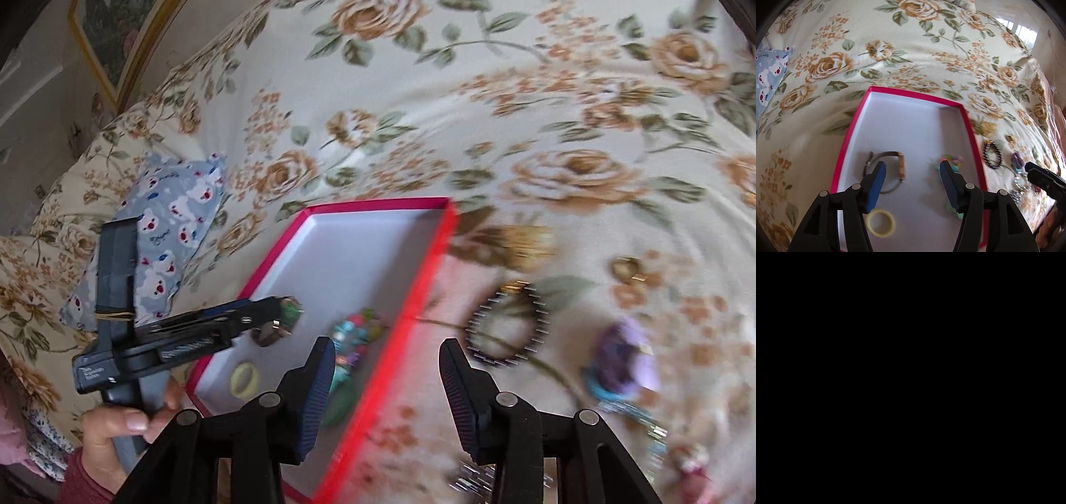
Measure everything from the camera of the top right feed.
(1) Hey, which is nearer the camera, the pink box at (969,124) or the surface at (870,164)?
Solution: the surface at (870,164)
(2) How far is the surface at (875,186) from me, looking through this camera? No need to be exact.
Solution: about 8 centimeters
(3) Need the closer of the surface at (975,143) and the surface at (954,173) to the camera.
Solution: the surface at (954,173)
